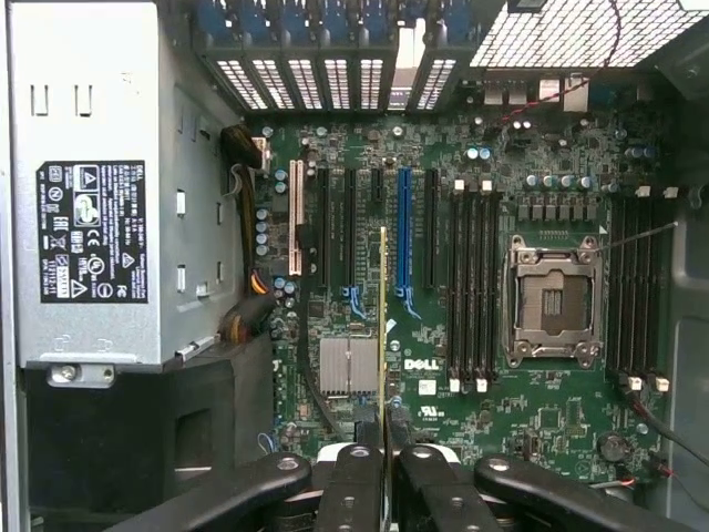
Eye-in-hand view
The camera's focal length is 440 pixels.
<question>Can you tell how far the motherboard at pixel column 555, row 431 is from the camera, in centimetres? No need to be exact.</question>
<answer>~34 cm</answer>
<question>Distance from the processor socket at pixel column 553, row 302 to the spot at pixel column 258, row 380, in centimetres? No need to be exact.</question>
<answer>~23 cm</answer>
<question>How distant is the motherboard at pixel column 555, row 431 from the spot at pixel column 572, row 290, in centimetres? No need to be exact.</question>
<answer>~11 cm</answer>
<question>What is the depth value of the spot at pixel column 31, row 505, in centimetres? No need to be exact.</question>
<answer>~20 cm</answer>
<question>Estimate depth: the processor socket at pixel column 553, row 302. (in centimetres) No need to be exact.</question>
<answer>~34 cm</answer>
